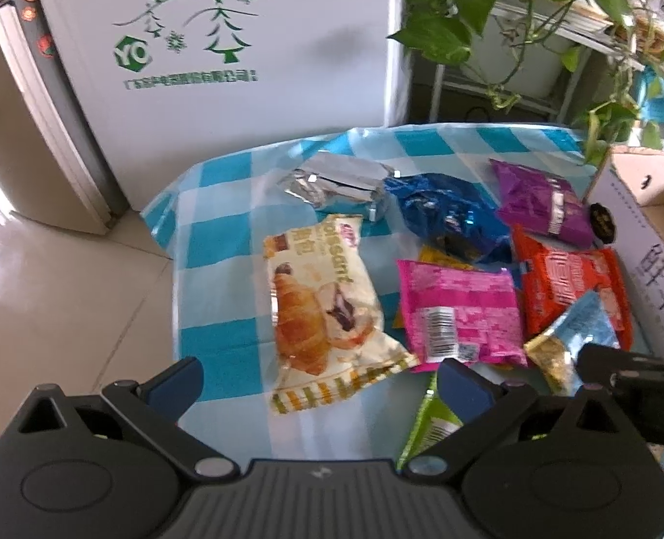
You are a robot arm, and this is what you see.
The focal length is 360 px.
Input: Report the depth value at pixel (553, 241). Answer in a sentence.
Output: The distance from the camera to pixel (553, 241) is 10.9 in.
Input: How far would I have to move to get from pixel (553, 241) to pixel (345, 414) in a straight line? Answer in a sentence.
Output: The segment joining pixel (553, 241) and pixel (345, 414) has a length of 9.1 in.
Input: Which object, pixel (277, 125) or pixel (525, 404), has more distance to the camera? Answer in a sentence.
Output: Depth comparison of pixel (277, 125) and pixel (525, 404): the farther is pixel (277, 125).
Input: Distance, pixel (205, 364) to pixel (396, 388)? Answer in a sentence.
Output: Pixel (205, 364) and pixel (396, 388) sit about 4.8 in from each other.
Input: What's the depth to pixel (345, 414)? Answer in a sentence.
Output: Relative to the camera, pixel (345, 414) sits at a depth of 7.9 in.
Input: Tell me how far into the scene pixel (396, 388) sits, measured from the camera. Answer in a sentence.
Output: From the lens, pixel (396, 388) is about 8.2 in away.
